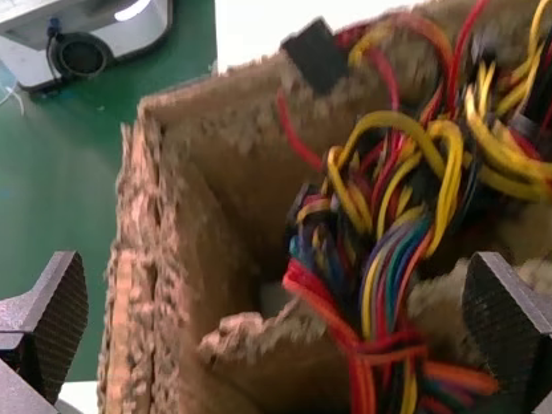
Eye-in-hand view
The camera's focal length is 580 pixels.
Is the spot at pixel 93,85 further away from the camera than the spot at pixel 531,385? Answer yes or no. Yes
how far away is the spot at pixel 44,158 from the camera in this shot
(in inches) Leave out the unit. 80.8
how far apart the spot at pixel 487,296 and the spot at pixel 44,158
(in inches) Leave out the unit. 83.5
